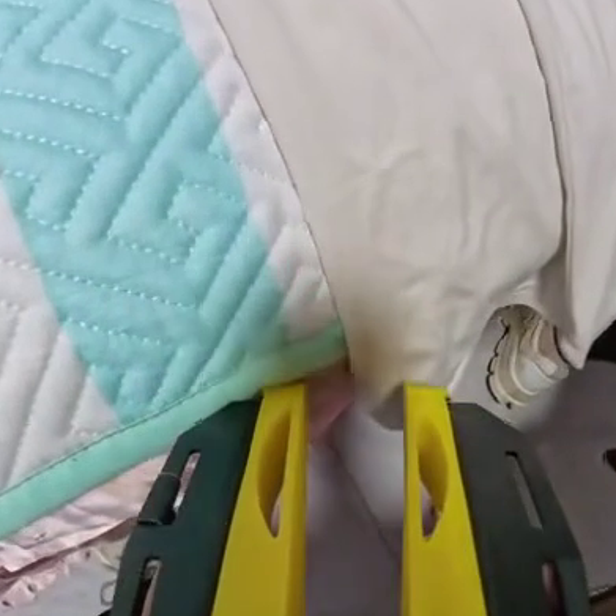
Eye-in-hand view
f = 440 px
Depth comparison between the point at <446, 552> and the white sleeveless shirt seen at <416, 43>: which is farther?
white sleeveless shirt seen at <416, 43>
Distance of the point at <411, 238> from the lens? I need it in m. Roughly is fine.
0.19
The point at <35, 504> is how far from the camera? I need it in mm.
140
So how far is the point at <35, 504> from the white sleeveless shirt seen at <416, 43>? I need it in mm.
240
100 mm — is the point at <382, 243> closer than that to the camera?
No.
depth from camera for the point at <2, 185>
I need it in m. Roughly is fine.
0.12
